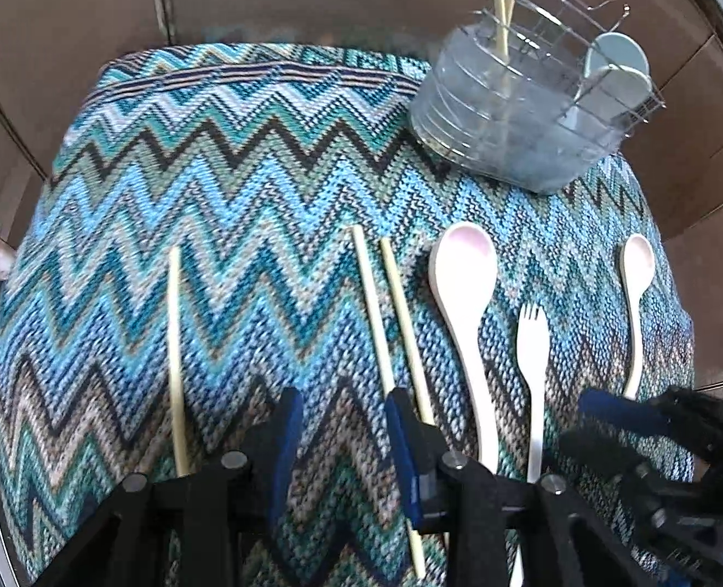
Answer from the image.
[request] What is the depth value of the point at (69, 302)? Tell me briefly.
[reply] It's about 126 millimeters away.
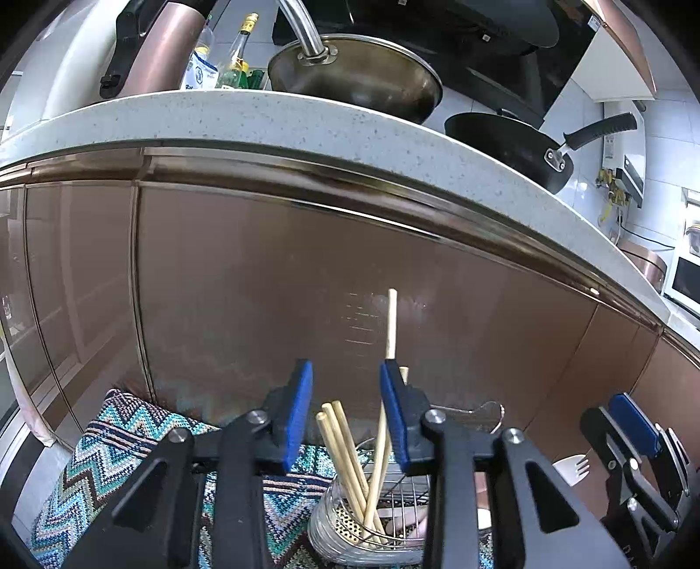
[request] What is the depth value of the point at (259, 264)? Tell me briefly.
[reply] It's about 205 millimeters away.
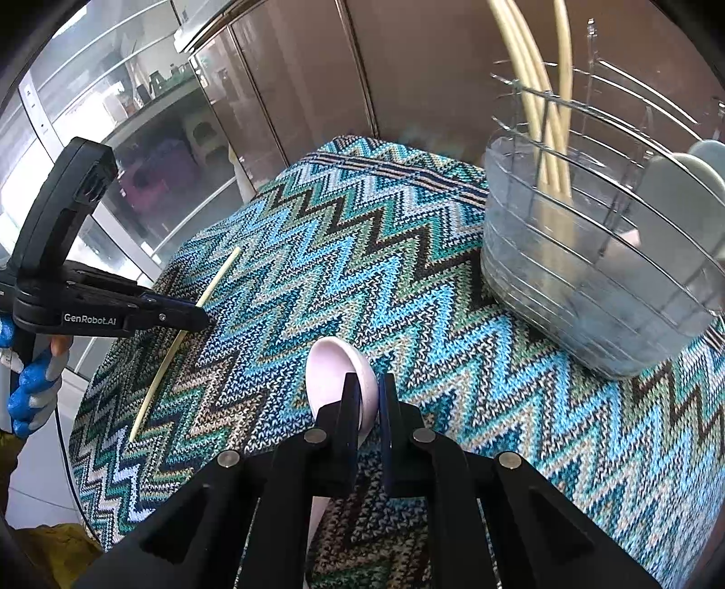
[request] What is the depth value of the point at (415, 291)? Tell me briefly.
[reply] It's about 179 millimeters away.
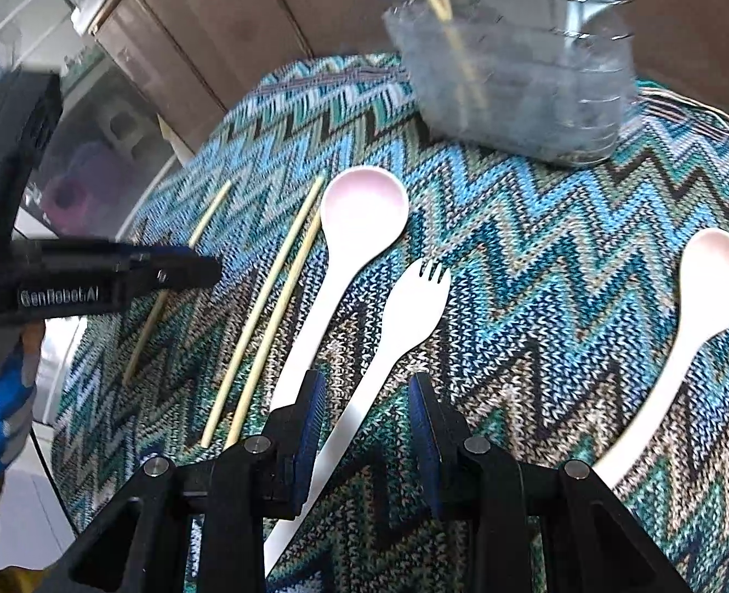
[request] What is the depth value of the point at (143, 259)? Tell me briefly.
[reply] It's about 124 millimeters away.
